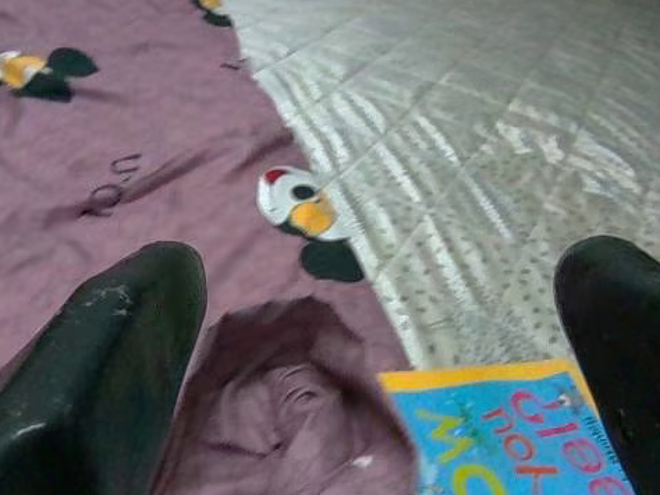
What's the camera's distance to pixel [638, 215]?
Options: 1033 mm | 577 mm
577 mm

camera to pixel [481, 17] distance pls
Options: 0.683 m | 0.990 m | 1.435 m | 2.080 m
0.990 m

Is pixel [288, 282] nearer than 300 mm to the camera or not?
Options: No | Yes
No

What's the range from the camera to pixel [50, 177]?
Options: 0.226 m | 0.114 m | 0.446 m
0.446 m

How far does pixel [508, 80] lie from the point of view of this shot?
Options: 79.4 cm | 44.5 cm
79.4 cm

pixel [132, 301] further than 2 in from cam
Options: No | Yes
Yes

